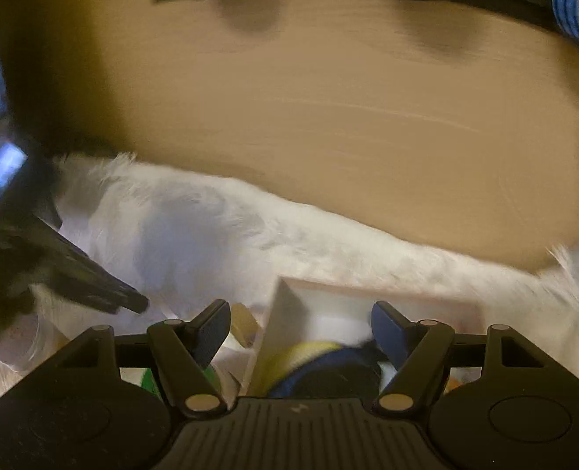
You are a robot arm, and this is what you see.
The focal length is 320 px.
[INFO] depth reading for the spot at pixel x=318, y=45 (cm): 23.0
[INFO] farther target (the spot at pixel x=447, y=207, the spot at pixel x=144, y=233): spot at pixel x=144, y=233
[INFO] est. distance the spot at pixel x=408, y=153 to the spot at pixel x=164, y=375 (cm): 26.6
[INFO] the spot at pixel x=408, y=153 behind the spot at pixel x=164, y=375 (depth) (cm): 20.5
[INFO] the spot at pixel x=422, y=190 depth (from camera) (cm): 28.9
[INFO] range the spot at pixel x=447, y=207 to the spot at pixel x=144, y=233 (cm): 34.5
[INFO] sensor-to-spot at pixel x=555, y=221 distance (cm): 24.1
